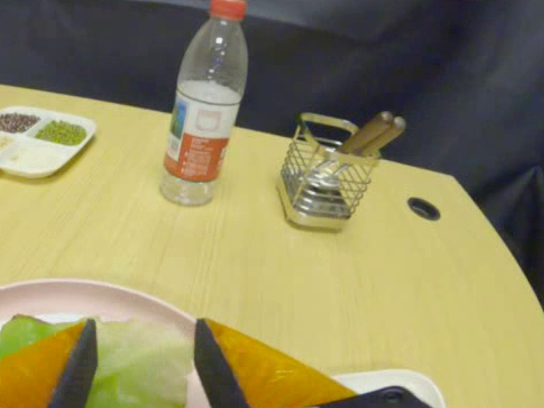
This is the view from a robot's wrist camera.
Q: what depth is the worktop at x=124, y=225 at
A: about 0.321 m
Q: I'd like to know how much farther the spot at pixel x=34, y=201 is than the pink plate at x=56, y=300 from where the camera is.
A: about 0.102 m
Q: Please report the distance between the lens and the spot at pixel x=58, y=88.
A: about 0.614 m
Q: Tell me how far into the scene the white tray at x=388, y=377 sits, measured from the camera.
A: about 0.234 m
